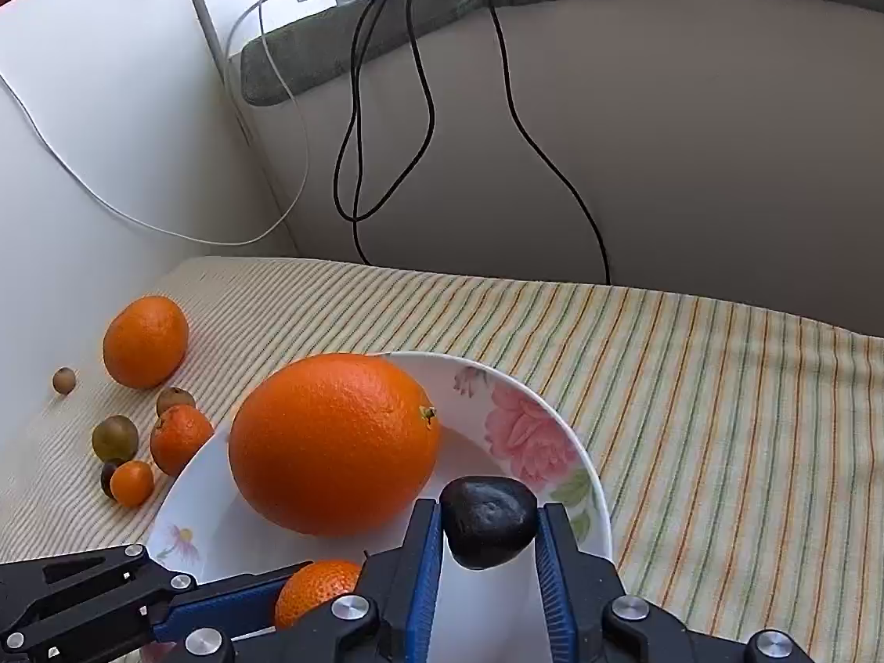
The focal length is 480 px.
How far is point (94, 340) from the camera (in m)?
0.389
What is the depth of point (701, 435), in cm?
18.5
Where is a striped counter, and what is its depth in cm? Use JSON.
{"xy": [792, 448], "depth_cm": 16.8}
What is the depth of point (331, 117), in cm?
40.7
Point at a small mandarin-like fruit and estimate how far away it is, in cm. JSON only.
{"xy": [179, 436], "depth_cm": 21.3}
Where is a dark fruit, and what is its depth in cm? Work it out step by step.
Location: (488, 524)
Opposite edges: (487, 476), (491, 568)
Size in the image = √((491 - 487)² + (568 - 476)²) = 92 px
Physical size ≈ 2.4 cm
Depth = focal length · physical size / size in the image = 480 · 2.4 / 92 = 12.5 cm
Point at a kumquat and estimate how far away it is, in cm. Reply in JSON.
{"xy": [130, 481], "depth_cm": 21.7}
